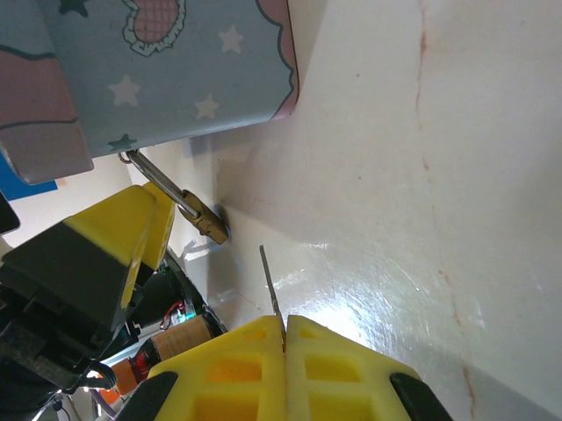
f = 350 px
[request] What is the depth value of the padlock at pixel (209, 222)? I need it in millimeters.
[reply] Estimated at 199 millimeters.
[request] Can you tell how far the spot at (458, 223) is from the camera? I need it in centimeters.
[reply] Depth: 6.8 centimeters.
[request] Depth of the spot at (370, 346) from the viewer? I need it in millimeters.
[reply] Around 110 millimeters.
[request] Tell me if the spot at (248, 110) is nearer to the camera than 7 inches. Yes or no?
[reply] yes
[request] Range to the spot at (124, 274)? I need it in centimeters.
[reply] Approximately 16.5 centimeters.
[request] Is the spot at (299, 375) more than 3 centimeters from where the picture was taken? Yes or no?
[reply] yes
